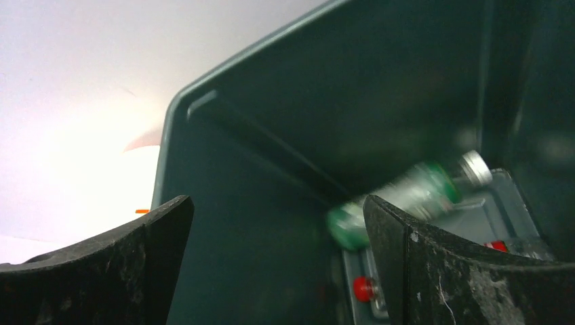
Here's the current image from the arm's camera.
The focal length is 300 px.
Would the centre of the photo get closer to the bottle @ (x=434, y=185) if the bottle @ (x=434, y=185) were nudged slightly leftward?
Yes
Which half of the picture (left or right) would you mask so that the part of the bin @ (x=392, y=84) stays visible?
Left
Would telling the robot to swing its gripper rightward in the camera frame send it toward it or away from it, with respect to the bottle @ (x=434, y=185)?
Toward it
